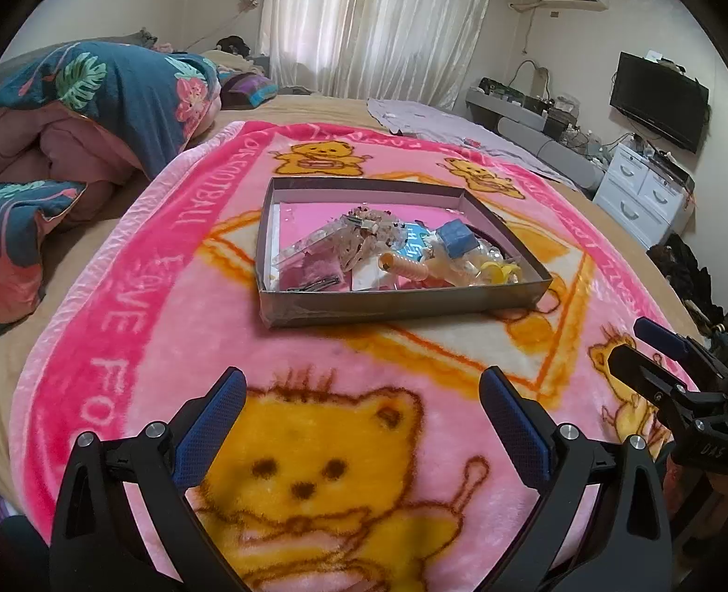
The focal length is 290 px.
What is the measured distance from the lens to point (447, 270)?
0.27 metres

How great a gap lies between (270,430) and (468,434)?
0.13 meters

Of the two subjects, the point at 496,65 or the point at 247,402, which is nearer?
the point at 247,402

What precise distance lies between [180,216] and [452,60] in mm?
2995

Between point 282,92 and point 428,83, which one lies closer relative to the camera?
point 282,92

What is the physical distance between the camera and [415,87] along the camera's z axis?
87.81 inches

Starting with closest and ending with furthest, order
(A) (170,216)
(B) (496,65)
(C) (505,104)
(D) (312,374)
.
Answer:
(D) (312,374)
(A) (170,216)
(C) (505,104)
(B) (496,65)

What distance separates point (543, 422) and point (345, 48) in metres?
2.87

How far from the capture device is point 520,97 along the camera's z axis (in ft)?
6.62

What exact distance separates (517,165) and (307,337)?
0.93m

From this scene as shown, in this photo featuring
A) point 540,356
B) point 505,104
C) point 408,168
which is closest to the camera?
point 540,356

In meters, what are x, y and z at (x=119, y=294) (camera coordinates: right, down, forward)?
(-0.252, 0.000, 0.216)

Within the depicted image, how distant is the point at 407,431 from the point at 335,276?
134mm

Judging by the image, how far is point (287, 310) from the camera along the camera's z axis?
0.688 ft

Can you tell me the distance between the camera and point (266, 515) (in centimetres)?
11.9

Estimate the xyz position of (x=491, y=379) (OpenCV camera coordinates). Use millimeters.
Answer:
(49, 32, 101)

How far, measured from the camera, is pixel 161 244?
0.28 meters

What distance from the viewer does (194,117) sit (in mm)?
399

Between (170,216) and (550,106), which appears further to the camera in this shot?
(550,106)

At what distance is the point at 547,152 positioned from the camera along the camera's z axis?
156.6 cm

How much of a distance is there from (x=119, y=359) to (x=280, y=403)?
148mm

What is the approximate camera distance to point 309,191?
37.2 cm

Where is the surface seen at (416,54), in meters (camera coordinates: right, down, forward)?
(0.509, -2.282, 1.968)
